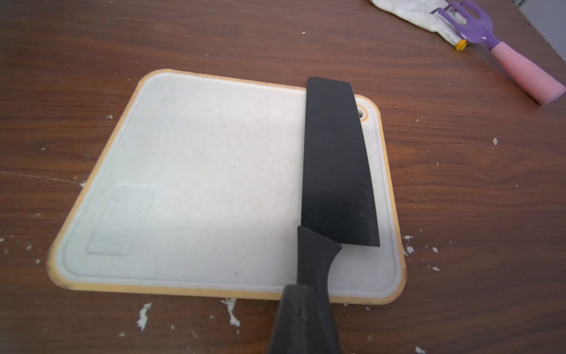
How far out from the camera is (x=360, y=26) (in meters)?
0.336

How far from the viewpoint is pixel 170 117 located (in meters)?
0.204

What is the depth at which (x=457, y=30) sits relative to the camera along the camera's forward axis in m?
0.325

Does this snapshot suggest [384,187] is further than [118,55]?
No

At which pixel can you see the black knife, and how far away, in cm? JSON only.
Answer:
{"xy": [335, 168], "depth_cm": 19.7}

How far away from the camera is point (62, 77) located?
0.216 m

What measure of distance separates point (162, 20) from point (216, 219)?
11.56 inches

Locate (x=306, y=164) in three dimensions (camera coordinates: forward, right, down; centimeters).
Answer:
(19.5, 1.7, -1.1)

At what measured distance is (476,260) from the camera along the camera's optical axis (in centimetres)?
18.1

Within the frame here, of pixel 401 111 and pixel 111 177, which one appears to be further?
pixel 401 111

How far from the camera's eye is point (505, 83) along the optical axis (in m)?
0.307

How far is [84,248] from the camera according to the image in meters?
0.146

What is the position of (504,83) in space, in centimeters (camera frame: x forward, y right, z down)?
(30.6, 33.4, -13.5)

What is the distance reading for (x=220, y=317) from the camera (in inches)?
5.55

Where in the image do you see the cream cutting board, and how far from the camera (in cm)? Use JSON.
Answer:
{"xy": [199, 168], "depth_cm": 18.3}

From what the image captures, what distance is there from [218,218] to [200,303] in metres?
0.058

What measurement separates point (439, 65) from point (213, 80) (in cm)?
33.7

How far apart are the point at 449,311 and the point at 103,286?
0.262 metres
